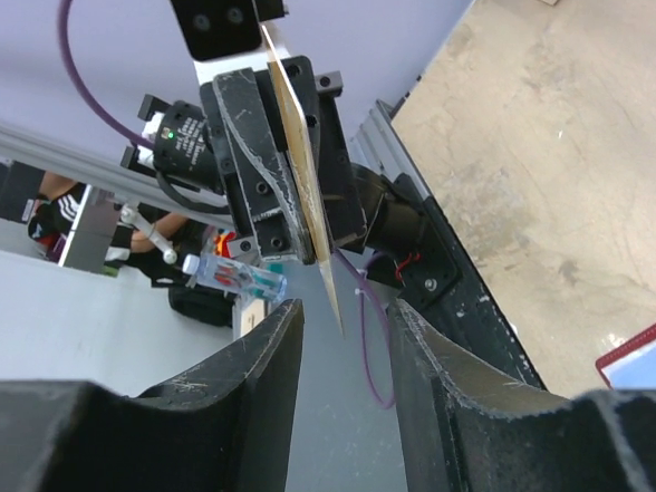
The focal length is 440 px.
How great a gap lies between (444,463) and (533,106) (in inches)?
17.81

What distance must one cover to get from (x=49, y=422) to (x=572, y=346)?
1.203 ft

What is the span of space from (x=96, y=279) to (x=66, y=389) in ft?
10.484

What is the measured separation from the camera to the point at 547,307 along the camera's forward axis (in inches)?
13.99

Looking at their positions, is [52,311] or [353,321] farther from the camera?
[52,311]

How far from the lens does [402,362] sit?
0.346 ft

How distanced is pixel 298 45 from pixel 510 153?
0.357 metres

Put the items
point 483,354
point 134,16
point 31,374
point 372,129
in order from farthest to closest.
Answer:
point 31,374 > point 372,129 > point 134,16 > point 483,354

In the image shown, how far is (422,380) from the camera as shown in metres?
0.079

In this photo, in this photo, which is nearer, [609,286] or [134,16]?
[609,286]

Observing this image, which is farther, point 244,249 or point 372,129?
point 372,129

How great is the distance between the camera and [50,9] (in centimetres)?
56.0

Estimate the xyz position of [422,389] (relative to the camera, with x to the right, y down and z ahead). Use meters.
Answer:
(0.017, 0.026, 0.078)

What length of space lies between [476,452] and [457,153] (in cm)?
50.2

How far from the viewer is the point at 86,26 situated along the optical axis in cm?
57.7

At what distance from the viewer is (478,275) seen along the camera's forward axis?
0.434 m

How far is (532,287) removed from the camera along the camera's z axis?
373 mm

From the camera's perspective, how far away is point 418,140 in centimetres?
59.6

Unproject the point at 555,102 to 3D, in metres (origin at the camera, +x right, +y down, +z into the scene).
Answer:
(0.218, -0.138, 0.412)

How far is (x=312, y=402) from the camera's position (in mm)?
617

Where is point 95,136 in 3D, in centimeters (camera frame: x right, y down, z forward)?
(-35.0, -16.4, 67.4)

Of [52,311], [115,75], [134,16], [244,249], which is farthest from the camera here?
[52,311]

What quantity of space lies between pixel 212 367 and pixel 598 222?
0.349 metres
